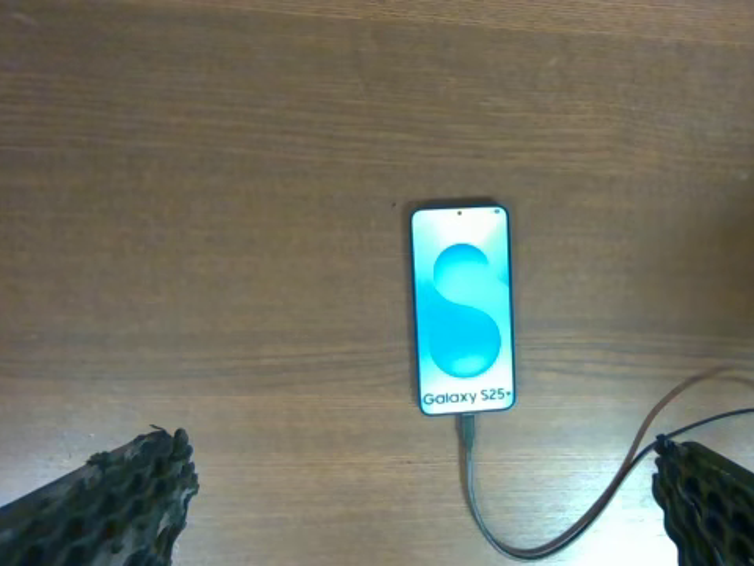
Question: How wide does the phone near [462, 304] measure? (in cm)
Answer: 7.4 cm

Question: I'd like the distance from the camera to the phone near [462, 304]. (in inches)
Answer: 15.3 in

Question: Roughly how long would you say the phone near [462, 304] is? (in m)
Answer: 0.157 m

